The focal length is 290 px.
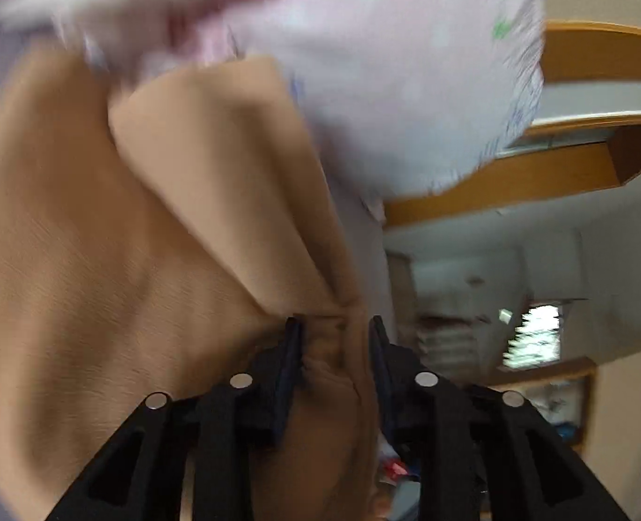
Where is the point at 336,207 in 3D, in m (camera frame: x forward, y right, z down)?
(0.404, 0.022, -0.075)

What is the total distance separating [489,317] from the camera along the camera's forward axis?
10.321ft

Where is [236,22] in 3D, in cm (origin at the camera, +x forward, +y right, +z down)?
(15.9, -6.8, -18.1)

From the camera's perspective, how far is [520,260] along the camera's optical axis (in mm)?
3013

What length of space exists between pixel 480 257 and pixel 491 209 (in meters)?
1.992

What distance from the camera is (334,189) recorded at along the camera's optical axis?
0.406m

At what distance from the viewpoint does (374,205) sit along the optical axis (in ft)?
1.725

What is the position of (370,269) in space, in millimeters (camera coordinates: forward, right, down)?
(489, 86, 16)

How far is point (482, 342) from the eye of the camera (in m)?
2.981

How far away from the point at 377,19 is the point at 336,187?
0.266 m

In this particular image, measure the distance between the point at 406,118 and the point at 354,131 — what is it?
5.9cm

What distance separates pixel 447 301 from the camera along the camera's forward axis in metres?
3.433

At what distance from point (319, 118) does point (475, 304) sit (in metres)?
3.618

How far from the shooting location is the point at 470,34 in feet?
0.561

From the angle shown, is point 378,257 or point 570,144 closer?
point 378,257

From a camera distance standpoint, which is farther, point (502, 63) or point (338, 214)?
point (338, 214)

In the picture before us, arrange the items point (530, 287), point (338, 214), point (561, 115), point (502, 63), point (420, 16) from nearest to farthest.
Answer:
1. point (420, 16)
2. point (502, 63)
3. point (338, 214)
4. point (561, 115)
5. point (530, 287)

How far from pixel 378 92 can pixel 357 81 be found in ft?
0.082

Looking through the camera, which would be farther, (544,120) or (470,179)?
(470,179)

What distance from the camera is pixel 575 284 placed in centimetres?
258.5

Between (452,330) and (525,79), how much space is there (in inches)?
131.74

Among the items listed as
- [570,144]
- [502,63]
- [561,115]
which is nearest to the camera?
[502,63]

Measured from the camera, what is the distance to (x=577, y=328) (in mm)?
2322
